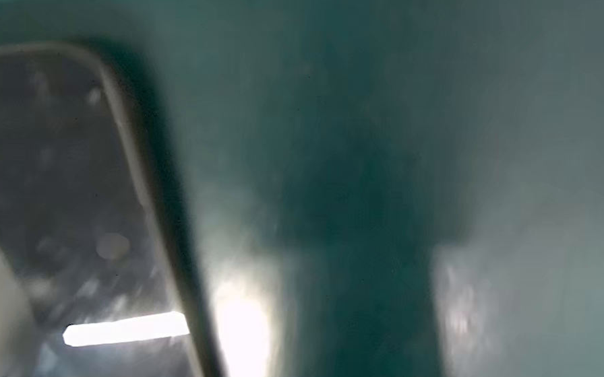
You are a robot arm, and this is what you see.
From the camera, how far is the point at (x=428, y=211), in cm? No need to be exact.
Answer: 12 cm.
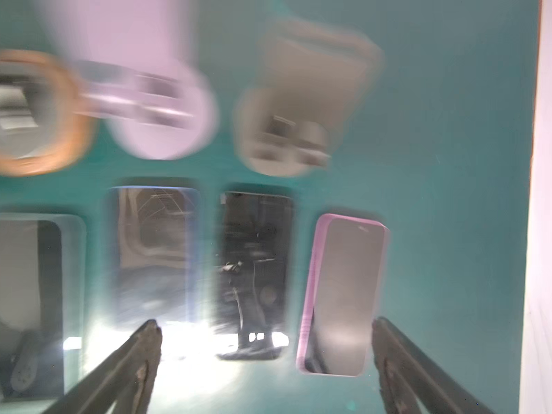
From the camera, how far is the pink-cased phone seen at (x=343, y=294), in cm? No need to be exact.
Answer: 25 cm.
